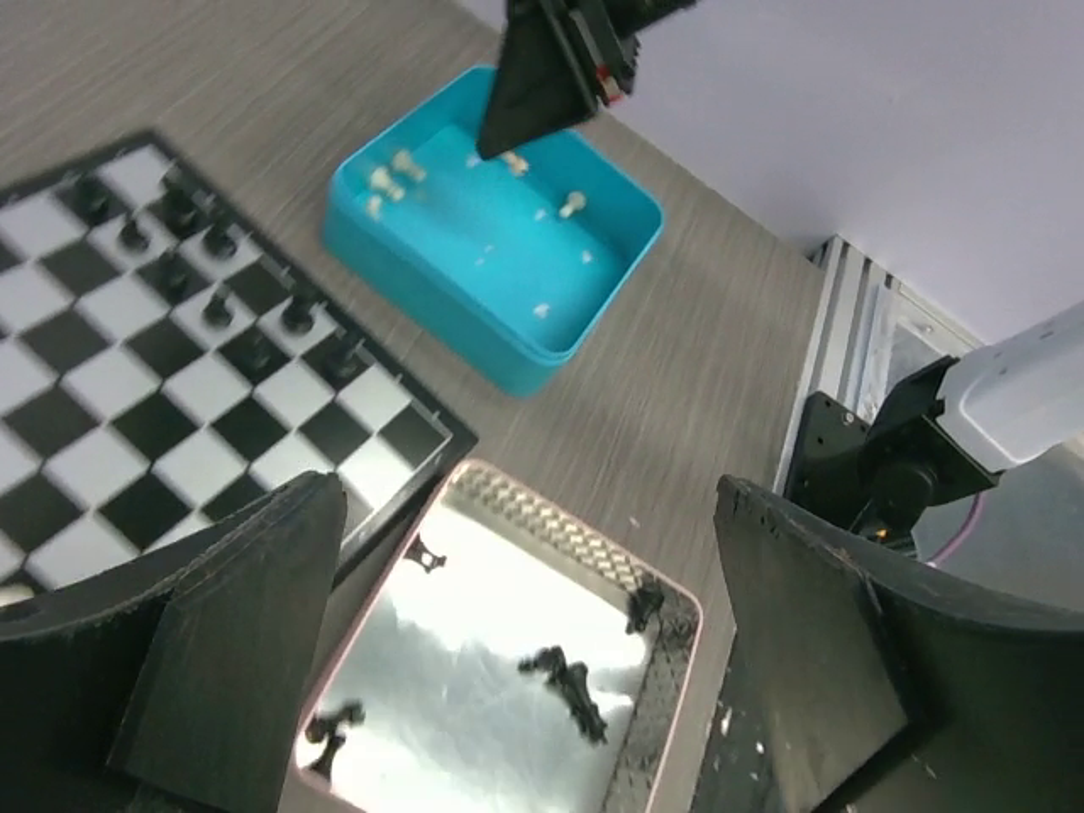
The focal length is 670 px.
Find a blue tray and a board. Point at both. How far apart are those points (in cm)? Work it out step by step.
Blue tray: at (505, 280), depth ~ 48.8 cm
Board: at (156, 407), depth ~ 34.2 cm
Difference in the image plane ~ 19.7 cm
Depth difference = 48.8 - 34.2 = 14.6 cm
Total distance = sqrt(difference in the image plane**2 + depth difference**2) = sqrt(19.7**2 + 14.6**2) = 24.5 cm
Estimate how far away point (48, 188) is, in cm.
36.5
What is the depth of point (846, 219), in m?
0.68
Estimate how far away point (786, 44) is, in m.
0.57
